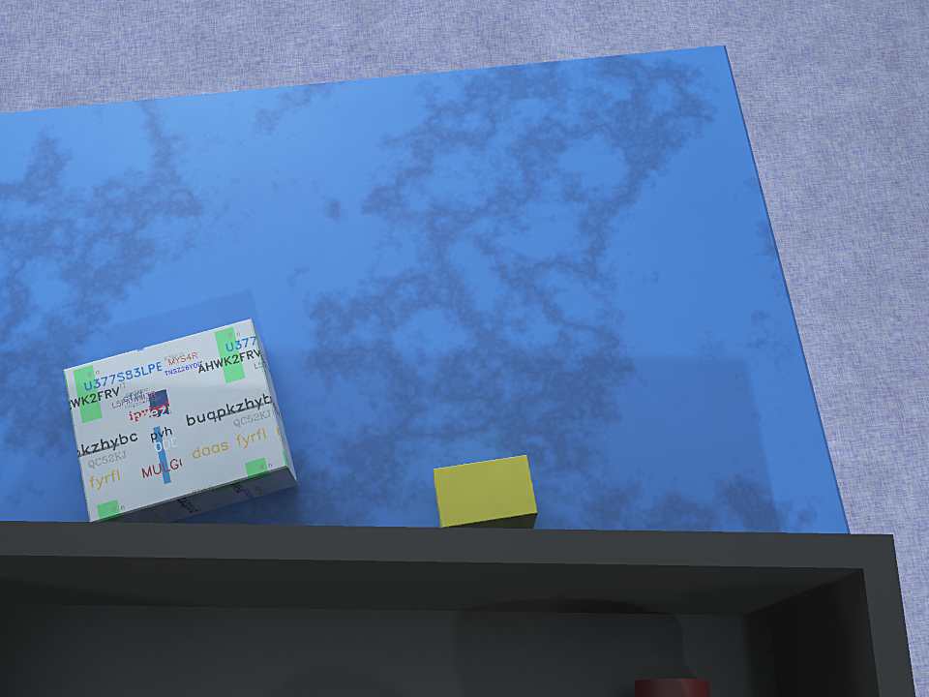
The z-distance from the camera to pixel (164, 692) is 45.5 cm.
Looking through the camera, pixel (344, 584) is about 40.6 cm away.
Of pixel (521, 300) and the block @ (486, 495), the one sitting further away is pixel (521, 300).
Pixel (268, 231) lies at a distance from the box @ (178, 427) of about 12.3 cm.
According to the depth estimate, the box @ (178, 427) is 46.9 cm from the camera.
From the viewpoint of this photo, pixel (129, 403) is 47.3 cm away.
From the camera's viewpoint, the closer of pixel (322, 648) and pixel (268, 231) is pixel (322, 648).
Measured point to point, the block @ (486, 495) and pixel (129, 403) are 16.6 cm apart.
